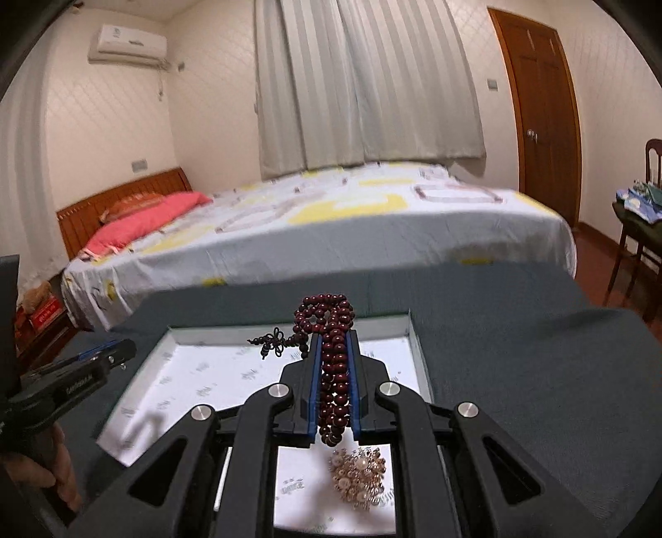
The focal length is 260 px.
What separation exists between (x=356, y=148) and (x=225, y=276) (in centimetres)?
145.2

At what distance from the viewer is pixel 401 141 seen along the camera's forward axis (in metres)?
1.524

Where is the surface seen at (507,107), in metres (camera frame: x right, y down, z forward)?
(1.349, -1.332, 1.276)

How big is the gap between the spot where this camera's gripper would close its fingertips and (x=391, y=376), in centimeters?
12.4

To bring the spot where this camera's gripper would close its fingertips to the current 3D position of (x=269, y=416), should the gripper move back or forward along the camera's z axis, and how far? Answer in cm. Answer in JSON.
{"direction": "back", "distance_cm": 6.5}

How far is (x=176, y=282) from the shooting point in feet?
1.916

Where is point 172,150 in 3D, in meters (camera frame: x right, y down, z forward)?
(-1.516, -1.195, 1.789)

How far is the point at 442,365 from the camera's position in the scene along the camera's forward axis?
0.732ft

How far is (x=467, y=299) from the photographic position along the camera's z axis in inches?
12.43

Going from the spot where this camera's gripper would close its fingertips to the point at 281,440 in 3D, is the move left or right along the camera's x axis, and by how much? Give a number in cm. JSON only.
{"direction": "left", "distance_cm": 1.7}

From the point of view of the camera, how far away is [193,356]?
292 millimetres

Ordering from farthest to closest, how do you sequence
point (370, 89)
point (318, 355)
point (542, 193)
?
point (542, 193), point (370, 89), point (318, 355)

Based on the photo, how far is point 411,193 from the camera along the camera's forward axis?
23.95 inches

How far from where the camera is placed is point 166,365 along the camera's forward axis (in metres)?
0.279

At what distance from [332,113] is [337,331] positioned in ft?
5.954

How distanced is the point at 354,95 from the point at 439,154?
727 millimetres

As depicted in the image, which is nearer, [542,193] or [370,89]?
[370,89]

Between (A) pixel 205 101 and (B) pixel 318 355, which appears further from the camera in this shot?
(A) pixel 205 101

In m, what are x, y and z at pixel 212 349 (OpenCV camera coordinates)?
(-0.161, 0.094, 0.300)

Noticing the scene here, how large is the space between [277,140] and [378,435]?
6.480 ft

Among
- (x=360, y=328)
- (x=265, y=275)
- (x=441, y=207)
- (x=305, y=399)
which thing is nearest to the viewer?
(x=305, y=399)

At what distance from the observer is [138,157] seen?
1.413 m

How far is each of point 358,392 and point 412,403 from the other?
0.018 metres

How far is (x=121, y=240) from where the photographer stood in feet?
2.904

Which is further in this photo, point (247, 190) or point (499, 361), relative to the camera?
point (247, 190)

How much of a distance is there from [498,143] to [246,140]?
2005mm

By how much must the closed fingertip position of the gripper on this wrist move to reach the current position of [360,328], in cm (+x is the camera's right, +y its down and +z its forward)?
(2.7, 1.8, 14.3)
